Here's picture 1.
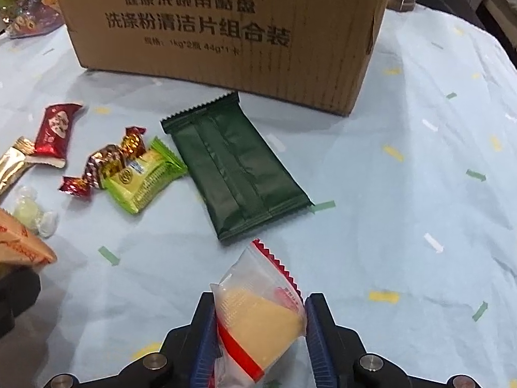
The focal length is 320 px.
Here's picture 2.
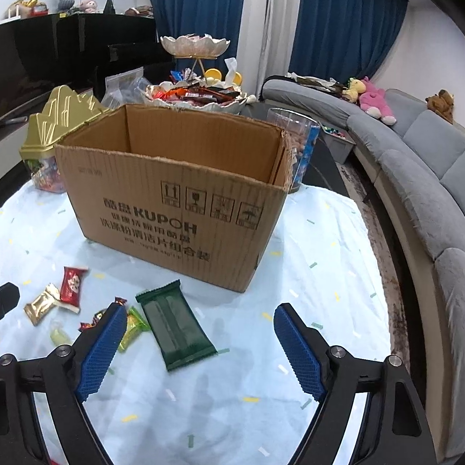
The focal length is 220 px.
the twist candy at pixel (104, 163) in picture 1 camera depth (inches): 6.5
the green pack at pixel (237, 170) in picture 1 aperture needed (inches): 1.8
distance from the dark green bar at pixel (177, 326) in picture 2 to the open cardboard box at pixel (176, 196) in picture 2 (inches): 5.1
